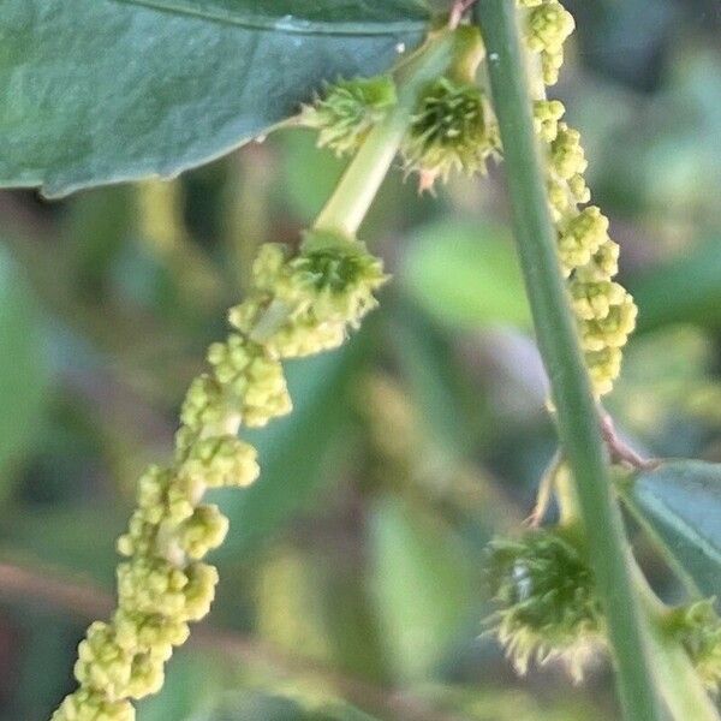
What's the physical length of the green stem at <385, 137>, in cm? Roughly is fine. It comes to about 1cm.
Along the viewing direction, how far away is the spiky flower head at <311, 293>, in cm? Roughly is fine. I'd say 8cm.
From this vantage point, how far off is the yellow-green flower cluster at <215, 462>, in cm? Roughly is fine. That's 8cm.
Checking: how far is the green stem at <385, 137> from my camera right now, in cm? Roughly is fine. Maybe 9cm.
